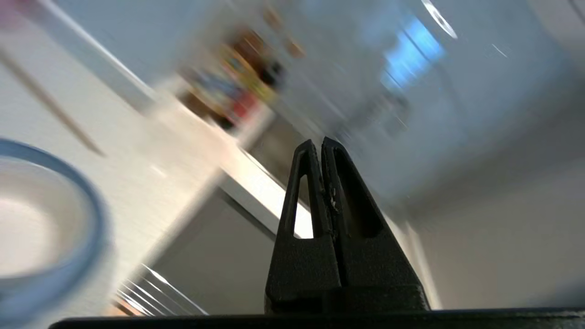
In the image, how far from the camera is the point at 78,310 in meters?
0.286

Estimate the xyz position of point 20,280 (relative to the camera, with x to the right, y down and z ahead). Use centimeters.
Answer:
(-24.6, 10.2, 26.9)

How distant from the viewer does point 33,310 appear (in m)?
0.264

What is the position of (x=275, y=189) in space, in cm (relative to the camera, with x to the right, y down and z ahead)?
(-3.2, 4.7, 66.0)

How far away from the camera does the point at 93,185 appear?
37.7 cm

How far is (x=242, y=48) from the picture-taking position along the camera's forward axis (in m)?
0.609

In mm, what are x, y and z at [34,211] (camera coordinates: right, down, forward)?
(-262, 44, 302)

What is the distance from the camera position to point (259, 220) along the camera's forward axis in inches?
25.42

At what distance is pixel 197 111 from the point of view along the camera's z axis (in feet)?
2.084

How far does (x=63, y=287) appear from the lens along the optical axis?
28.9 centimetres

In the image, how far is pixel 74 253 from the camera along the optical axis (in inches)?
12.04

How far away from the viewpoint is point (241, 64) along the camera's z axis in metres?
0.613
